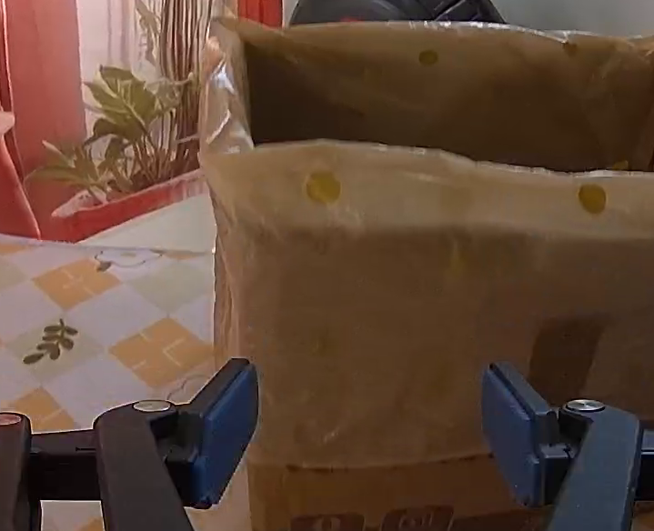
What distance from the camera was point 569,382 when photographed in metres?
0.26

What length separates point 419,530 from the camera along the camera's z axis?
324 millimetres

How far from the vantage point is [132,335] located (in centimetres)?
46.5

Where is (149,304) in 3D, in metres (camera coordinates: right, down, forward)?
(-0.132, 0.030, 0.494)

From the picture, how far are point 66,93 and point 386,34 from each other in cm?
65.9

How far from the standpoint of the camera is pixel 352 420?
0.852 feet

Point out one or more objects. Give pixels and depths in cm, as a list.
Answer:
- box [525,271]: 22.2 cm

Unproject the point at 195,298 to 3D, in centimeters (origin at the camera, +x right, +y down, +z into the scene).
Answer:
(-9.9, 2.5, 50.4)

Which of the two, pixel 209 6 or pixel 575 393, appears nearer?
pixel 575 393

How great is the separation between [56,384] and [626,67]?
42.2cm

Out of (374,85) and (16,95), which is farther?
(16,95)

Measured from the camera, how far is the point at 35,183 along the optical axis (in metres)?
0.90

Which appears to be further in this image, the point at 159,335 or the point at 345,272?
the point at 159,335

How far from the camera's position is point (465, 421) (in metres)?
0.27

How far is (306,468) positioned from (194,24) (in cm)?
85.8

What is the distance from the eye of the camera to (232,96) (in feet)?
0.85

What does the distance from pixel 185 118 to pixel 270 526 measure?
0.85 metres

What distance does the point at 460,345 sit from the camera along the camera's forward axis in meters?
0.24
